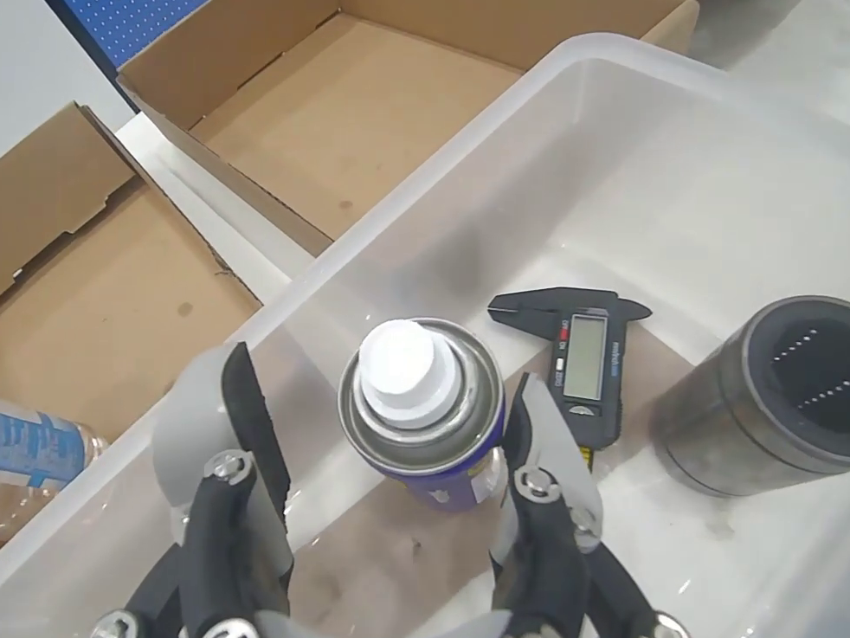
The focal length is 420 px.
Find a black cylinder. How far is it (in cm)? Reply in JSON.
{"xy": [814, 389], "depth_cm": 12.1}
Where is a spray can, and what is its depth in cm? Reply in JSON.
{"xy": [421, 393], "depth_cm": 9.2}
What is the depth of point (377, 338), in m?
0.09
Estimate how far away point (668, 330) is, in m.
0.19
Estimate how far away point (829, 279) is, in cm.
14.1
